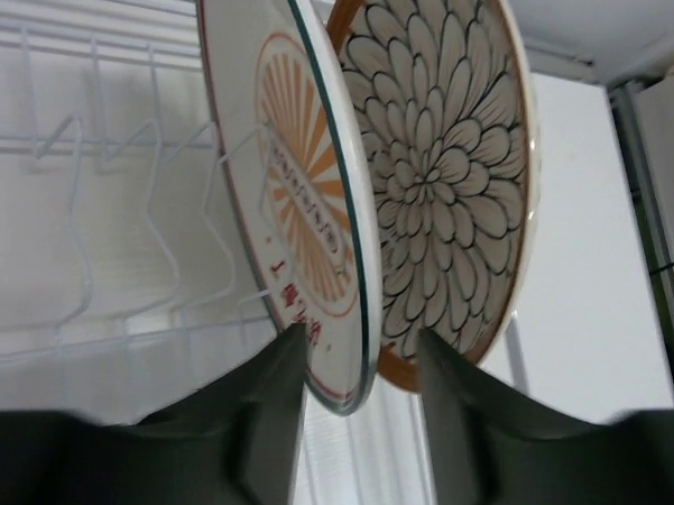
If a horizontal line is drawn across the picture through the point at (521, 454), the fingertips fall above it.
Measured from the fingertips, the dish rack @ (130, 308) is 6.7 inches away.
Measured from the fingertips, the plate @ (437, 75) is 3.9 inches away.
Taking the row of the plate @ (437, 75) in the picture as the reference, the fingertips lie below it.
